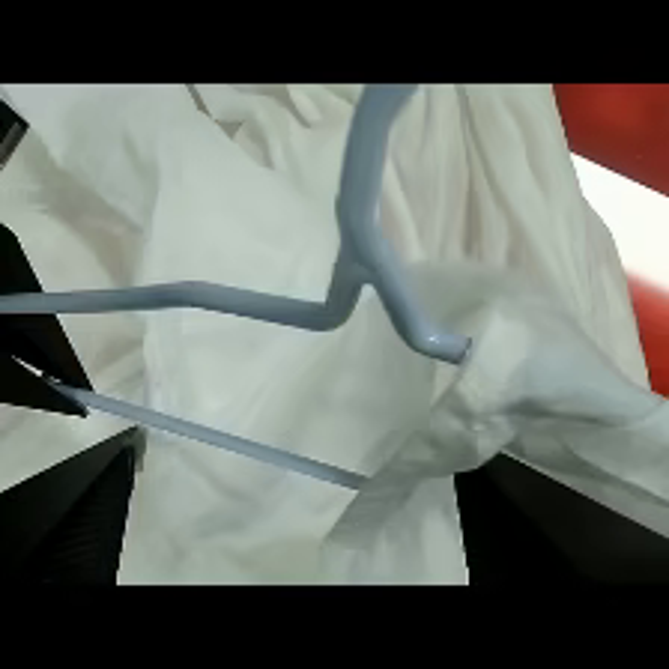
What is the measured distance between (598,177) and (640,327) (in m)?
0.094

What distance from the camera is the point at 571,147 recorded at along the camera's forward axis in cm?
42.1

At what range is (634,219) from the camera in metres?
0.416

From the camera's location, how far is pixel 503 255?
1.305ft

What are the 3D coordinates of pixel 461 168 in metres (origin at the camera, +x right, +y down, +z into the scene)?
(0.101, -0.119, 0.403)

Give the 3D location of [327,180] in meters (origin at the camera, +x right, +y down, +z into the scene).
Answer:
(0.022, -0.115, 0.413)

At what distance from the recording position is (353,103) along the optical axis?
412 millimetres

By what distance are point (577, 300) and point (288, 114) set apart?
0.664 ft

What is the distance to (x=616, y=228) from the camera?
1.368 ft

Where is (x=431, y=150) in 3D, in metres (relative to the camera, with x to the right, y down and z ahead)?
(0.084, -0.131, 0.406)

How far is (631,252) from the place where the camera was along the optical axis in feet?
1.364

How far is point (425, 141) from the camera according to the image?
0.406 metres

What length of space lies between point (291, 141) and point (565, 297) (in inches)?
7.28

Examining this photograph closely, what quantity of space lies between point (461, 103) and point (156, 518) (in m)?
0.290

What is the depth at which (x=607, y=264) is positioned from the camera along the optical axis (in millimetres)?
406

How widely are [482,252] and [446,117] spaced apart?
0.264ft

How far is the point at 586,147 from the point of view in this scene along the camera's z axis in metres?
0.421

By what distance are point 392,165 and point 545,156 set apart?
0.282ft
